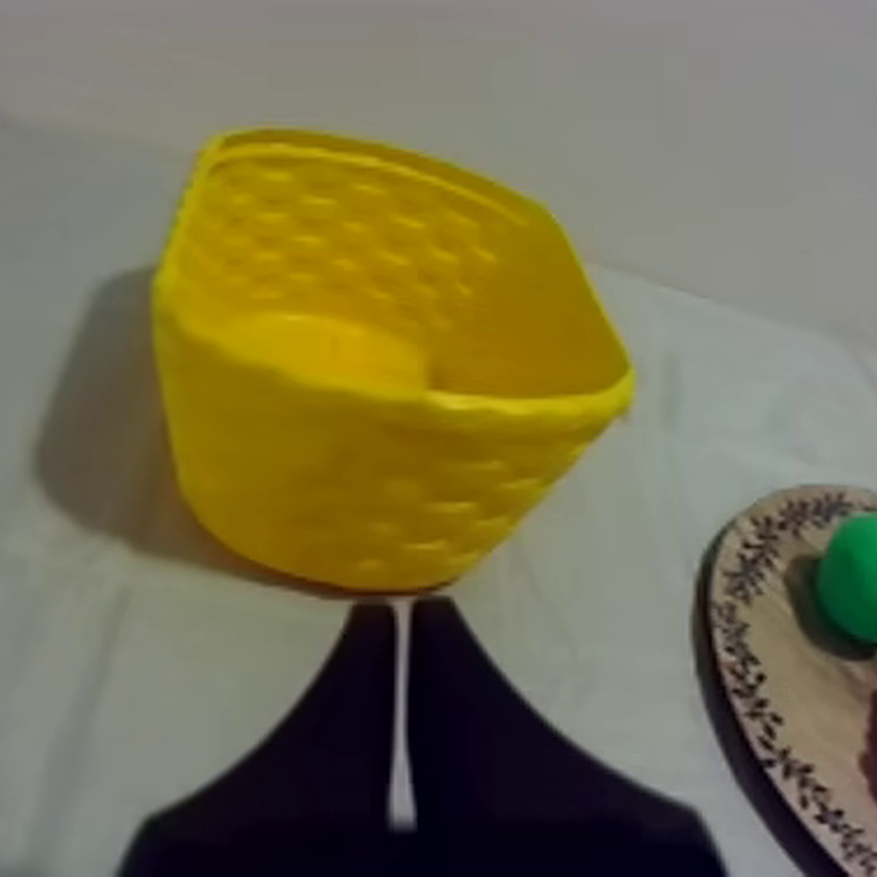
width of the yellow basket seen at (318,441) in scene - 16.6 centimetres
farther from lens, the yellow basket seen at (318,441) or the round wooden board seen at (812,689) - the round wooden board
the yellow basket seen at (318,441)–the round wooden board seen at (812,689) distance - 27.3 centimetres
